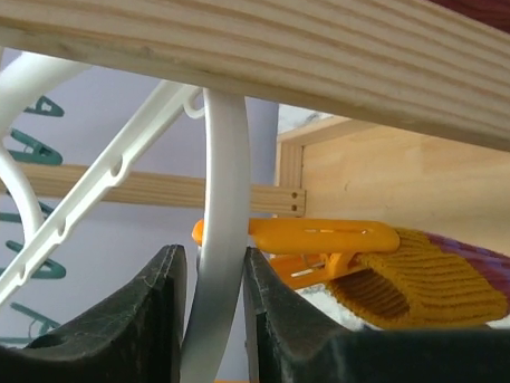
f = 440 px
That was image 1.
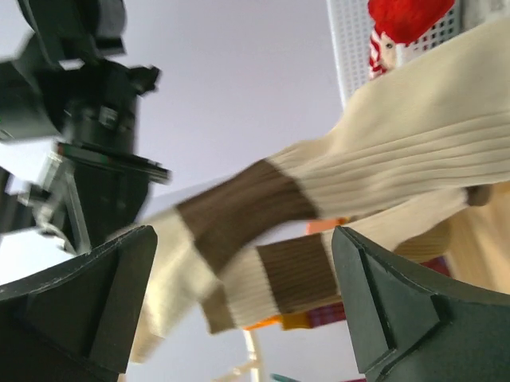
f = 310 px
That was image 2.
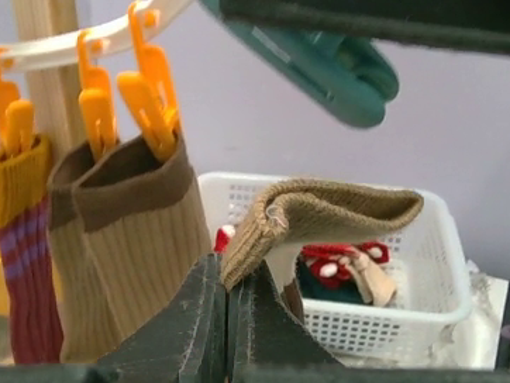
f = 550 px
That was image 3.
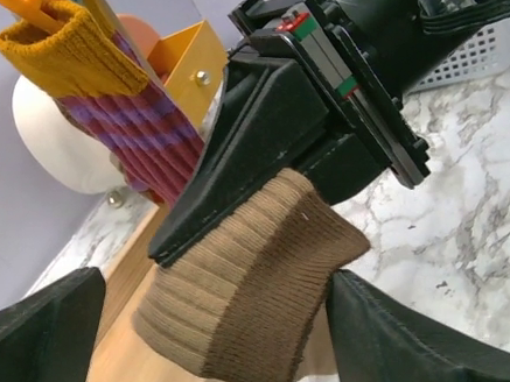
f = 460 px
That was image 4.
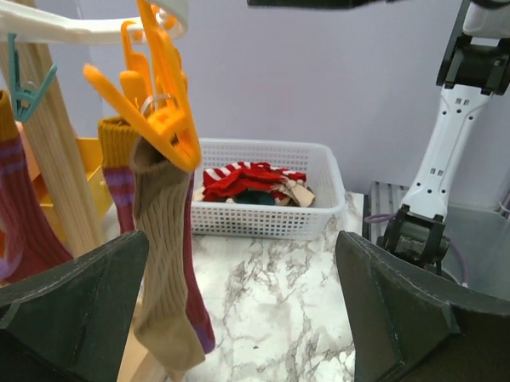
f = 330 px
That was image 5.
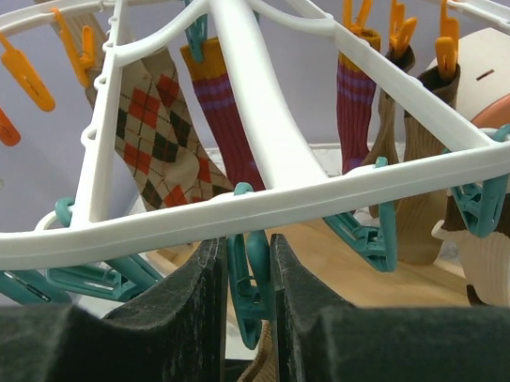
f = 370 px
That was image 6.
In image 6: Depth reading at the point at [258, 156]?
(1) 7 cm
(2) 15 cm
(2) 15 cm
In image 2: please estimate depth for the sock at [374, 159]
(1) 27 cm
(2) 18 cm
(2) 18 cm
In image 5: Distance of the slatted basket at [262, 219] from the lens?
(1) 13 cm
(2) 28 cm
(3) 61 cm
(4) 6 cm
(3) 61 cm
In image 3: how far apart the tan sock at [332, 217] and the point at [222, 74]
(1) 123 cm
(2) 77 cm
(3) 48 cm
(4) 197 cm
(2) 77 cm
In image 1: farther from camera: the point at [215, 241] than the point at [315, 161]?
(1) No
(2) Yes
(1) No
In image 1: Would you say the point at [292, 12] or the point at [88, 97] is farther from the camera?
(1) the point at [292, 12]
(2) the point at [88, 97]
(2) the point at [88, 97]
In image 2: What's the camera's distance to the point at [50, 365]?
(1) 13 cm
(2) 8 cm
(2) 8 cm
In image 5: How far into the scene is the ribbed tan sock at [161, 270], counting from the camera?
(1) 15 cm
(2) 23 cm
(2) 23 cm
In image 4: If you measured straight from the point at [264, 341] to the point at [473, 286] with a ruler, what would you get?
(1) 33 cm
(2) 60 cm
(1) 33 cm
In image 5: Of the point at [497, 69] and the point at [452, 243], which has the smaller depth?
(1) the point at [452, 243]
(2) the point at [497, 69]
(2) the point at [497, 69]
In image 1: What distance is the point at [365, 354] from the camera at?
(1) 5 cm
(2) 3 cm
(2) 3 cm
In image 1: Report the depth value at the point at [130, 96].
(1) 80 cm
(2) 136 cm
(1) 80 cm
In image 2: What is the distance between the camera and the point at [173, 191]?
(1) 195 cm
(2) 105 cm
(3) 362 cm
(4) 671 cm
(2) 105 cm
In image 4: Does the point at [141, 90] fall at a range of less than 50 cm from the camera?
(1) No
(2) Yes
(2) Yes
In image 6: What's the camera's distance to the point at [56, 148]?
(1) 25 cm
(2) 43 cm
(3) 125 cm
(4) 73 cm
(4) 73 cm
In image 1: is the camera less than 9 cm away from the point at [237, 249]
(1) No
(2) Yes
(1) No
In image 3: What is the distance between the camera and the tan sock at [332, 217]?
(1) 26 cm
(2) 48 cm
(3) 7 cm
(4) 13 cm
(4) 13 cm
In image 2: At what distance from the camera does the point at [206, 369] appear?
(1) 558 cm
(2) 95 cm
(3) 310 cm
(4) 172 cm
(2) 95 cm
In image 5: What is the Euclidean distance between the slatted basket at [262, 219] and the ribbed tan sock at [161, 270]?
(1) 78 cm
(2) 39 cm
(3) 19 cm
(2) 39 cm
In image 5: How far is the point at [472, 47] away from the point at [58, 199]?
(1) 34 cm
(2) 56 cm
(2) 56 cm
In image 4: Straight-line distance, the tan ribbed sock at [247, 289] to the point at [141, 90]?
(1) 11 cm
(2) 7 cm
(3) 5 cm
(1) 11 cm
